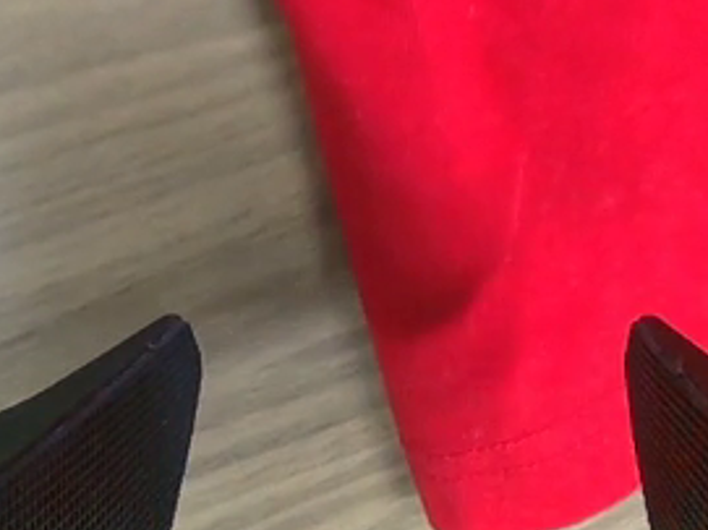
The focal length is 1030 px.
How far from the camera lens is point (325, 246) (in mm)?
167

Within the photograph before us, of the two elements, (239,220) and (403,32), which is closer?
(403,32)

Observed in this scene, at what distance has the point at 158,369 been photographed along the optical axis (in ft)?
0.43

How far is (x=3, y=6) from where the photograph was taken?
13.6 cm

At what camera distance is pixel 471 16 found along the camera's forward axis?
0.14 m

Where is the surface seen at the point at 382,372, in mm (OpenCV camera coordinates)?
(5, 18, 175)

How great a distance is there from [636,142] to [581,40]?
21 millimetres

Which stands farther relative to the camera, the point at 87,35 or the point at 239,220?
the point at 239,220

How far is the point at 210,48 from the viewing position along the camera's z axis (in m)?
0.14

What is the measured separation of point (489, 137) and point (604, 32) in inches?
0.95

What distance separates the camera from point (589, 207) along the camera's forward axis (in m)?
0.17

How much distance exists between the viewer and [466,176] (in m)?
0.15

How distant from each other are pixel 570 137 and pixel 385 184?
0.03 metres

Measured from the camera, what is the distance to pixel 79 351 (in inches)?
6.52

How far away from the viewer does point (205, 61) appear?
0.479ft

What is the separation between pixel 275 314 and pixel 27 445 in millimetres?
74

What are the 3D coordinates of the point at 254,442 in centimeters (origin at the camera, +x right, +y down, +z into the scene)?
(-1.7, 3.1, 18.4)

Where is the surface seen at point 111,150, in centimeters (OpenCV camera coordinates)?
(-3.5, -1.7, 15.0)

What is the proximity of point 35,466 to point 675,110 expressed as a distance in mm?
113
